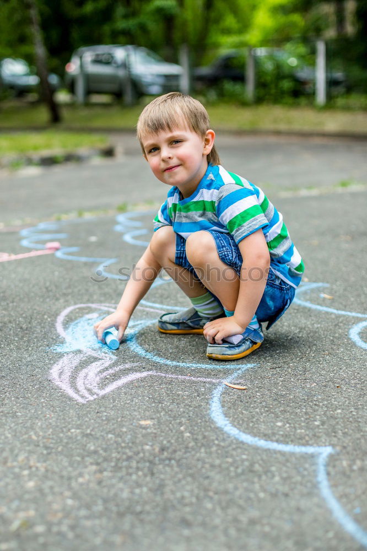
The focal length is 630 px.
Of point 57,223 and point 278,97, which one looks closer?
point 57,223

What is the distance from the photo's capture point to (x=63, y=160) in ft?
28.8

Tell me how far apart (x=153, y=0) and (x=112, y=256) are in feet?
49.6

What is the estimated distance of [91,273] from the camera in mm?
3541

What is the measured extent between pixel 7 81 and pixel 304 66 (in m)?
11.6

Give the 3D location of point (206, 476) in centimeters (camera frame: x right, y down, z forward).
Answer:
(6, 50, 157)

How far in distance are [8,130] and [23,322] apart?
12604 millimetres

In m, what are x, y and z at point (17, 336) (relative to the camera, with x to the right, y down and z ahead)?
(-0.69, 0.25, 2.61)

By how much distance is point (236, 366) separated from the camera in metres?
2.24

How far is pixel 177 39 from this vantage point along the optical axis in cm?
2797

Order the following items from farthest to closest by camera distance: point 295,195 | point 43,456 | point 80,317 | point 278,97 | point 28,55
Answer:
point 28,55, point 278,97, point 295,195, point 80,317, point 43,456

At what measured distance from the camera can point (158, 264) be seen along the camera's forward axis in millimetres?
2512

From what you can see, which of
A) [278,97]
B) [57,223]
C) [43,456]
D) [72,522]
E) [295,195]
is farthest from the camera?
[278,97]

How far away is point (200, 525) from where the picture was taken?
1389 mm

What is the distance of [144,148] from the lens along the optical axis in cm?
230

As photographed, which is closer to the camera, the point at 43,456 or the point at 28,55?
the point at 43,456

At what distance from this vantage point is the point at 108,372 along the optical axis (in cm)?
221

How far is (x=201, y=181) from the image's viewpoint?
7.47 ft

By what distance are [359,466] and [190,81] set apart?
48.3 ft

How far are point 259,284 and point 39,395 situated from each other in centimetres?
84

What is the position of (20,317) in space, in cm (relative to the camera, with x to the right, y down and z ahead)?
(-74, 19, 285)

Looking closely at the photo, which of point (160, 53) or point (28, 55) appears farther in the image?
point (28, 55)

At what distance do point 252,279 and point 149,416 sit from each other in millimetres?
628
